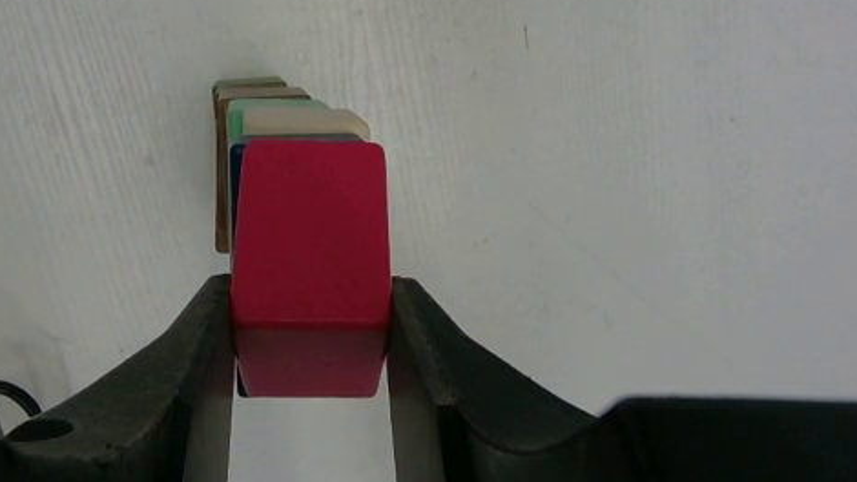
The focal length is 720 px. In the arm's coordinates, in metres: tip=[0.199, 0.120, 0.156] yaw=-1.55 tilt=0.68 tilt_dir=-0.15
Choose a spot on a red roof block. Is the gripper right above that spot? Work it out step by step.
Red roof block: pixel (310, 229)
Going straight down, the gripper lands at: (317, 274)
Gap right in the image ≈ -0.002 m
Gap up in the image ≈ 0.012 m
Image right, in the arm's axes = (cos(yaw), sin(yaw)) = (cos(-1.55), sin(-1.55)) = (0.021, -1.000)
Image up, in the arm's axes = (-sin(yaw), cos(yaw)) = (1.000, 0.021)
Move = gap right × image right + gap up × image up = -0.002 × (0.021, -1.000) + 0.012 × (1.000, 0.021) = (0.012, 0.002) m
Target = tip + move = (0.199, 0.120) + (0.012, 0.002) = (0.211, 0.122) m
Distance to move = √(0.012² + 0.002²) = 0.012 m
Lined up (within 0.02 m)? 0.012 < 0.02, so yes
